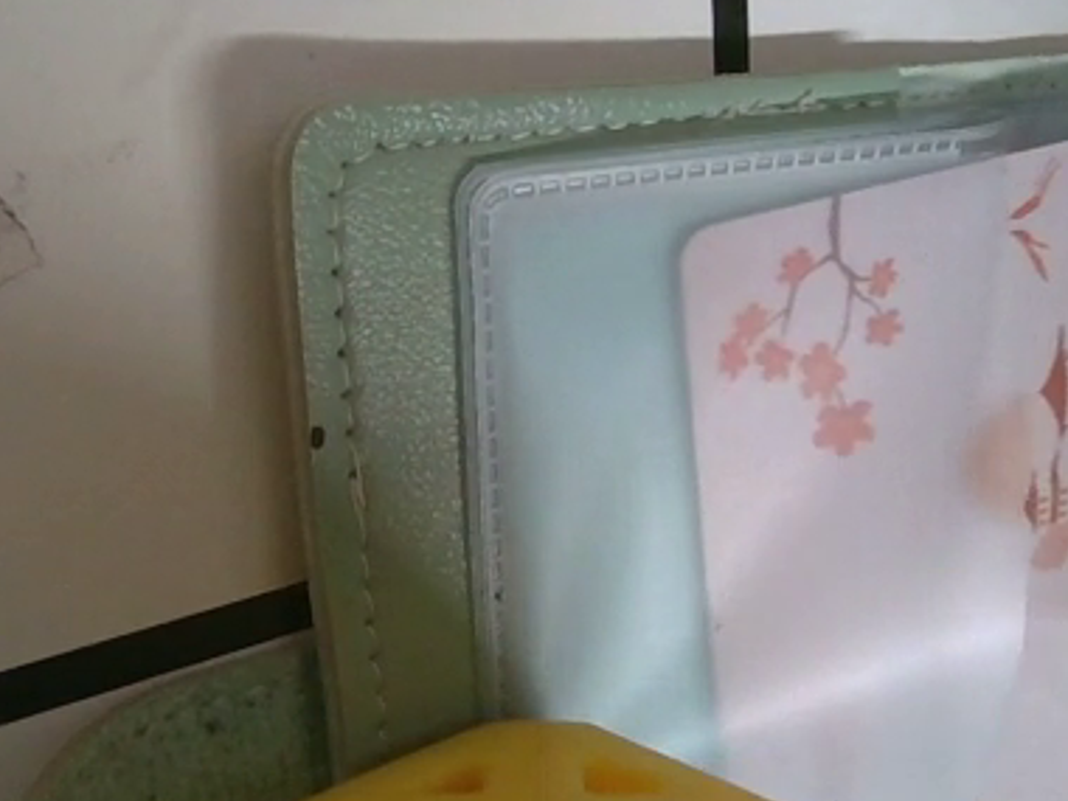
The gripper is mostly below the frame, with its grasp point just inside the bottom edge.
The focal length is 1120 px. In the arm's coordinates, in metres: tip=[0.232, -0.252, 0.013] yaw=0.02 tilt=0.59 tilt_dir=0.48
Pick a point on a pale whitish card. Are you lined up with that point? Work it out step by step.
Pale whitish card: pixel (920, 349)
Where the gripper would land: (503, 749)
Offset right in the picture: about 0.039 m
Offset up in the picture: about 0.034 m
Picture right, in the arm's axes = (cos(yaw), sin(yaw)) = (cos(0.02), sin(0.02)) = (1.000, 0.020)
Picture up, in the arm's axes = (-sin(yaw), cos(yaw)) = (-0.020, 1.000)
Move = offset right * picture right + offset up * picture up = 0.039 * (1.000, 0.020) + 0.034 * (-0.020, 1.000) = (0.038, 0.035) m
New position = tip + move = (0.232, -0.252) + (0.038, 0.035) = (0.270, -0.217) m
Length of the move = sqrt(0.038^2 + 0.035^2) = 0.052 m
Lined up (within 0.02 m)? 0.052 >= 0.02, so no
